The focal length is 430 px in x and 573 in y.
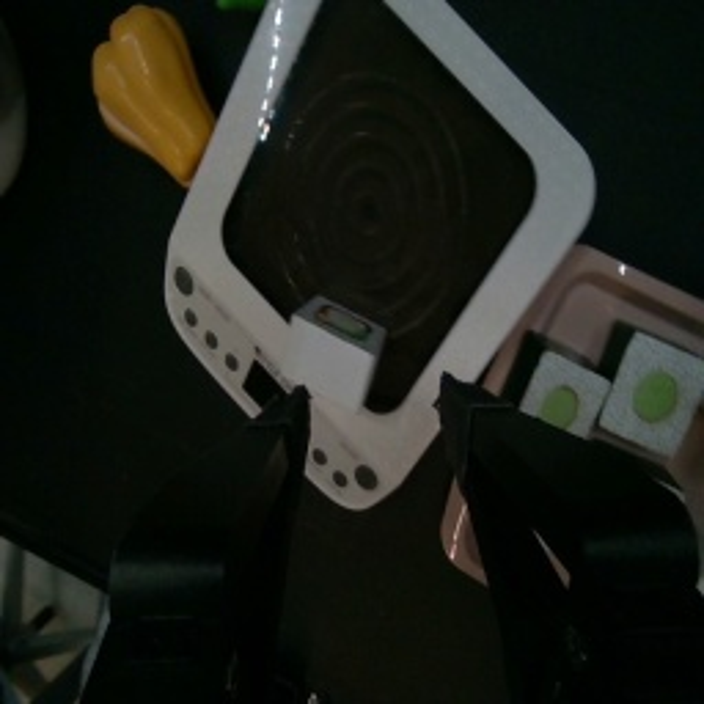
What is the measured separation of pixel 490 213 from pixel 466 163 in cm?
2.2

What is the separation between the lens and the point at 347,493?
0.266 meters

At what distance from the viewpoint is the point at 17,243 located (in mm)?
316

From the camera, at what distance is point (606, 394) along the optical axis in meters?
0.205

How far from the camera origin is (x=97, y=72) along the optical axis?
8.94 inches

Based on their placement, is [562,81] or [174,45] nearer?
[562,81]

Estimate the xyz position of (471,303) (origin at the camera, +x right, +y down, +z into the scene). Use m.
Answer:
(0.060, -0.018, 0.217)

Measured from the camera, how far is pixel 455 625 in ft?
0.904

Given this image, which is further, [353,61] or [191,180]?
[191,180]

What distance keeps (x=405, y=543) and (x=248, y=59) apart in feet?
0.754

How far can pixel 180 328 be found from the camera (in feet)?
0.912

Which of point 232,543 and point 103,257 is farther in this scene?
point 103,257

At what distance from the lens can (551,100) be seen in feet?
0.663

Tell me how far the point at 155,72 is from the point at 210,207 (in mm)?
58

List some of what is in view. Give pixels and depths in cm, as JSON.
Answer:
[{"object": "stove", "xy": [383, 235], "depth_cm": 22.9}, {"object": "yellow toy", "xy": [155, 100], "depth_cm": 23.1}]

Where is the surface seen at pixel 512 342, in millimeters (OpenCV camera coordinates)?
(83, -4, 223)

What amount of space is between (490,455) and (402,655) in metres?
0.231

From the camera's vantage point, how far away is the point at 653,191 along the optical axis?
19.7 centimetres
